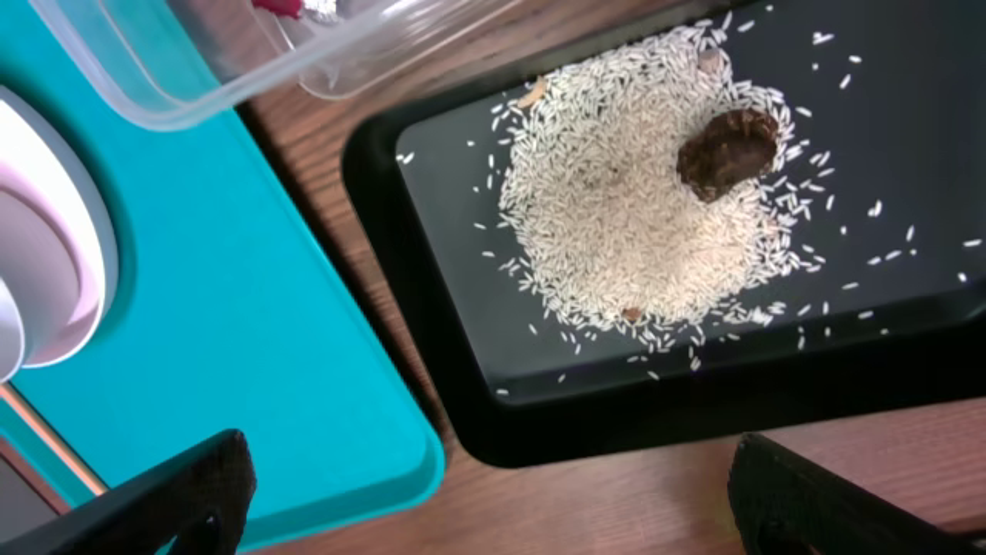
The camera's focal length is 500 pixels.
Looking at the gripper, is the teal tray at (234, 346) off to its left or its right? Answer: left
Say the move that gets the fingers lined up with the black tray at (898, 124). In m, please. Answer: 0.170 to the right, 0.043 up
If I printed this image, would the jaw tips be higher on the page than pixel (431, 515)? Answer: yes
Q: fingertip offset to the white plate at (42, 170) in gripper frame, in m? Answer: 0.240 to the left, 0.012 up, 0.191 forward
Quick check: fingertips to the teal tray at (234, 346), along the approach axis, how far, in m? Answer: 0.188
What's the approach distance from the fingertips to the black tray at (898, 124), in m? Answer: 0.143
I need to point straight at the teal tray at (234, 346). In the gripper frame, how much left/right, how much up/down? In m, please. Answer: 0.158 to the left, 0.096 down
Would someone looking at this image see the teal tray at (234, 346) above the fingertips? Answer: yes
